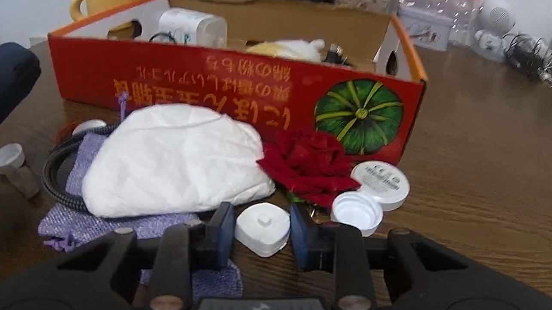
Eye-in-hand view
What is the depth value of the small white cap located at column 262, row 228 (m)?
0.160 m

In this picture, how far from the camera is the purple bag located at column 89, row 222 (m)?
0.148 m

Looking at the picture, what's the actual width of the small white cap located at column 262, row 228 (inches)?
1.1 in

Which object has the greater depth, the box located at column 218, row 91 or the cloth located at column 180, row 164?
the box

